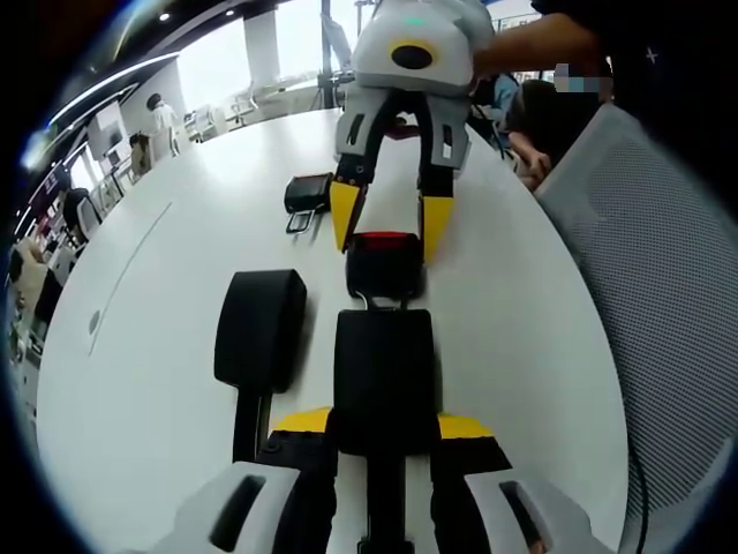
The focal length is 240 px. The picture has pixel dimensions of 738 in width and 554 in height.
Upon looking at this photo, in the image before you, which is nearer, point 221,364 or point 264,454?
point 264,454

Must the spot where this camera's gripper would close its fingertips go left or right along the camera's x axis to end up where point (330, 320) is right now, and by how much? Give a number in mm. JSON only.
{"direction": "left", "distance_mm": 38}

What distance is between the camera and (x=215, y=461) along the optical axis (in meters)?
0.10

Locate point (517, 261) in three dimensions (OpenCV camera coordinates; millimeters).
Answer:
(119, -30, 190)

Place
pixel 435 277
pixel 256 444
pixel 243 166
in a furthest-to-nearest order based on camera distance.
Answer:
pixel 243 166 → pixel 435 277 → pixel 256 444

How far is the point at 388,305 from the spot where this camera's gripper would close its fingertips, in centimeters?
7.2

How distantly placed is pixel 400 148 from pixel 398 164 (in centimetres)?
6.4

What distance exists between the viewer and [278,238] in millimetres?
207

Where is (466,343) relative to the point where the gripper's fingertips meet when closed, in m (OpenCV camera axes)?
(0.051, -0.027, 0.035)

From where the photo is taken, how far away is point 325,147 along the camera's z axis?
1.092ft

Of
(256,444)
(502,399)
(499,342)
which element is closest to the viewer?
(256,444)

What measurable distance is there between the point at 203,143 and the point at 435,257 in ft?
2.70

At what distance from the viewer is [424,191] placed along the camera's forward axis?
0.16 meters

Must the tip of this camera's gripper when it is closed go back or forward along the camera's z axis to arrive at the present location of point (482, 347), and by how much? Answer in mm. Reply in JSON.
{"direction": "forward", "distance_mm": 33}

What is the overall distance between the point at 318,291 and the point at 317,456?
0.402ft

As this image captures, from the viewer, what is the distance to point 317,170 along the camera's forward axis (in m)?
0.28

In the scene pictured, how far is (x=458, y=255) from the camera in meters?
0.19

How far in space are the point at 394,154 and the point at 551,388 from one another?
0.34 m

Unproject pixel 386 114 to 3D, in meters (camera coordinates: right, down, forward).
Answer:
(0.004, -0.137, 0.148)

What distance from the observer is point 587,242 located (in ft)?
0.63

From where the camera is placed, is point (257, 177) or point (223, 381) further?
point (257, 177)

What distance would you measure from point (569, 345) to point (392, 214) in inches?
7.62

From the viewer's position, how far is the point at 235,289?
13.6 centimetres

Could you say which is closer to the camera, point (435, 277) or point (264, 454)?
point (264, 454)

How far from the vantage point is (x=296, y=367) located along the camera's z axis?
0.14 meters

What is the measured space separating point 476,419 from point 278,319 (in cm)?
12.9

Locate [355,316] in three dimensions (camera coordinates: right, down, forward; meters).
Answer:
(-0.014, 0.011, 0.124)
